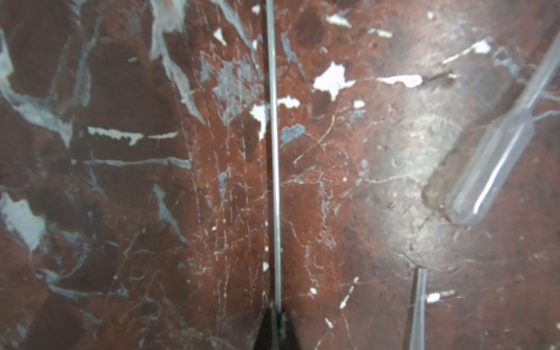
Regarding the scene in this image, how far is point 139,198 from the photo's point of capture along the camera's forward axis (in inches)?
3.53

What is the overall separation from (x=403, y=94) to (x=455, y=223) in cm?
4.6

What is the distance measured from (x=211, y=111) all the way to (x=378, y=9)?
0.199 ft

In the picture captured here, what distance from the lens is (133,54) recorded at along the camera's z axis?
82 millimetres

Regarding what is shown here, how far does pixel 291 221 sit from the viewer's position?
0.290 feet

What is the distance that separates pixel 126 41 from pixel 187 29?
0.021 metres

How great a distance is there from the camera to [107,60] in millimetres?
83

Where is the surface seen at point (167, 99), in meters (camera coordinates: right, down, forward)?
(-0.038, -0.024, 0.084)

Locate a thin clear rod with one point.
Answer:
(273, 121)

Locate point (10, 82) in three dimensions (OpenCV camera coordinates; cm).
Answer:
(-9.3, -2.9, 8.5)

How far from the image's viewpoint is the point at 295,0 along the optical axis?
0.078m

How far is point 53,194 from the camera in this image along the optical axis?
0.091 metres

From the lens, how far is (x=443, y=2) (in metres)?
0.077

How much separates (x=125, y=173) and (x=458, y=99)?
0.380 ft

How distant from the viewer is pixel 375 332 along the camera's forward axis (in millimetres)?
93
